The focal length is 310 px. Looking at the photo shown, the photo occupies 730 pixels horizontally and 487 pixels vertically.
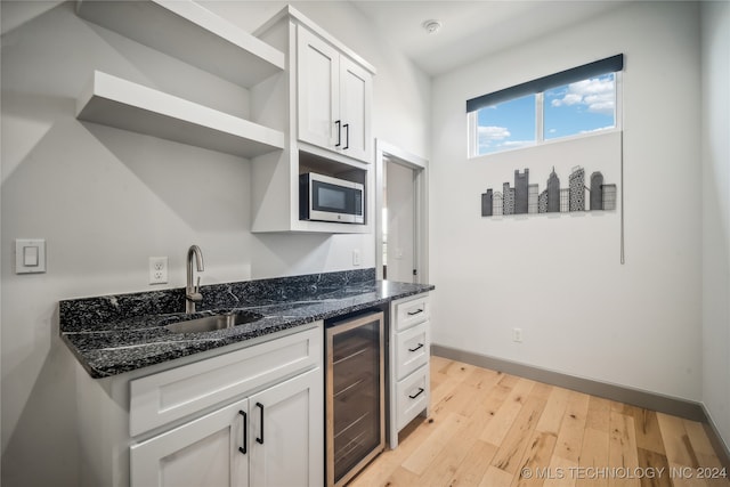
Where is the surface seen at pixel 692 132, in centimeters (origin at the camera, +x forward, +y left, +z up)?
(213, -228, 77)

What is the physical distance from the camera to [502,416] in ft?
7.16

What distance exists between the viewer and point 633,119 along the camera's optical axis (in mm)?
2332

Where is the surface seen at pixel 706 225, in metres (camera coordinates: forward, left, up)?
(2.01, -2.25, 0.12)

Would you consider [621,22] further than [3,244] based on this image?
Yes

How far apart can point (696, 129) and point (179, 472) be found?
11.3 feet

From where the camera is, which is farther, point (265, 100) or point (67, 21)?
point (265, 100)

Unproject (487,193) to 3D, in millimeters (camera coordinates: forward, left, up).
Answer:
(3006, -1204, 493)

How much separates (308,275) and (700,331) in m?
2.74

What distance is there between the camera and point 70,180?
45.9 inches

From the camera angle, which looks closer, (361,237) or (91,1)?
(91,1)

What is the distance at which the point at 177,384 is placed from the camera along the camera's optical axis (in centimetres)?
92

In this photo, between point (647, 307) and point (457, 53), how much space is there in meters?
2.71

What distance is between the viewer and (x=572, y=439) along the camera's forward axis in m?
1.93

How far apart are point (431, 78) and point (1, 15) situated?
3.25 metres

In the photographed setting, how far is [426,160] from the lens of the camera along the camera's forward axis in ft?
10.7

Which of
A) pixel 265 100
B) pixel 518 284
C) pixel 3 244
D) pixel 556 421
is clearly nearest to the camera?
pixel 3 244

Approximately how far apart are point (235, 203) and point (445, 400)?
2.12 metres

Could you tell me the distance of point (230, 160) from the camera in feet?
5.46

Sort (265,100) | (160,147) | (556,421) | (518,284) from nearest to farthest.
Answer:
(160,147)
(265,100)
(556,421)
(518,284)

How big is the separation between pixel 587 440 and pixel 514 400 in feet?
1.74

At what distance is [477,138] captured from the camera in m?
3.16

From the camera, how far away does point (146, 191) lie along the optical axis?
1.36m
